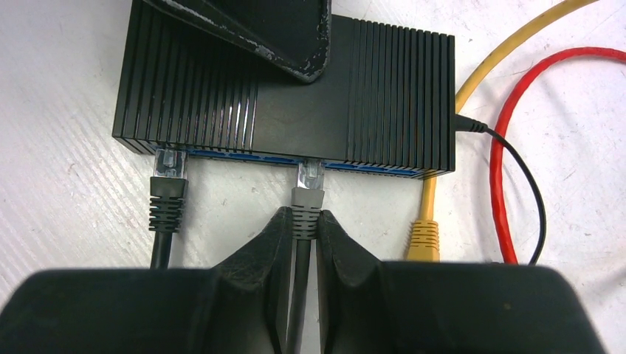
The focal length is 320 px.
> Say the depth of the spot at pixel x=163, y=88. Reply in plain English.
Approximately 12.3 centimeters.
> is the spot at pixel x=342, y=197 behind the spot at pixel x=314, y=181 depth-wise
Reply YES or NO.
YES
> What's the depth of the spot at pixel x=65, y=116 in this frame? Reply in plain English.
I'd say 13.6 centimeters.
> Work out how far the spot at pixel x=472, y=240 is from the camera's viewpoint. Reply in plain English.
Roughly 16.9 centimeters.
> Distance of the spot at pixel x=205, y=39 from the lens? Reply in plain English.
Depth: 12.8 centimeters.
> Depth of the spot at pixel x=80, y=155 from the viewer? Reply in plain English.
Approximately 13.6 centimeters.
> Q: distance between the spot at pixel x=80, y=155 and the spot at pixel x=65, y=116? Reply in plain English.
About 1.8 centimeters, straight-line.
